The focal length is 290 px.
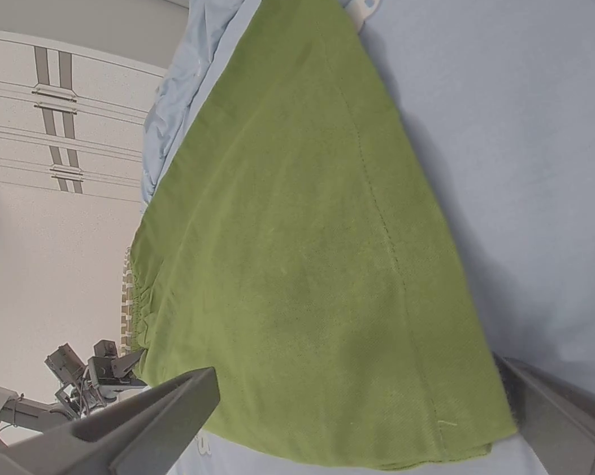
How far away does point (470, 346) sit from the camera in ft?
0.22

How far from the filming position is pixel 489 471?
0.06 m

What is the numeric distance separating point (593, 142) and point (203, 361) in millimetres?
220

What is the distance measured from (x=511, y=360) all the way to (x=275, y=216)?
11.5 cm

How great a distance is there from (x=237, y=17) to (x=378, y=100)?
0.44 m

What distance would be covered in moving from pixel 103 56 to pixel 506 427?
1.55m

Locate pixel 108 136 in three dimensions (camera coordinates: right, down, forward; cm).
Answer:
(-112.4, -57.3, 154.0)

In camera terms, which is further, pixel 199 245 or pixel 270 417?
pixel 199 245

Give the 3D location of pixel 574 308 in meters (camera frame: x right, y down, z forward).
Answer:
(0.066, 0.018, 0.051)

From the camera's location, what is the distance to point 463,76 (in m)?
0.08

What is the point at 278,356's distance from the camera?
4.84 inches

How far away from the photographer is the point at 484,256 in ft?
0.24

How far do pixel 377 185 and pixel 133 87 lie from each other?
61.14 inches

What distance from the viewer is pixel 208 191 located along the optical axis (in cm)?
21.9

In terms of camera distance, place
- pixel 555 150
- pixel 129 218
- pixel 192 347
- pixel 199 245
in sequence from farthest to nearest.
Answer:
pixel 129 218 > pixel 199 245 > pixel 192 347 > pixel 555 150

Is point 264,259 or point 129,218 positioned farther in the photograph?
point 129,218

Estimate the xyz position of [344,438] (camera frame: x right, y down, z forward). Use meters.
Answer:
(0.014, 0.071, 0.091)

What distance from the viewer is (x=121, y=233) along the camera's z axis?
2.48 metres

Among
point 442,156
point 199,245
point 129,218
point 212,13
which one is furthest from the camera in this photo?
point 129,218

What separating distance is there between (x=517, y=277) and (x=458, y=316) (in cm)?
2.0

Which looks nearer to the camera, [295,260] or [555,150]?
[555,150]

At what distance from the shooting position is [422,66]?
0.10 metres

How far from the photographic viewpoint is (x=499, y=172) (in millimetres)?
72
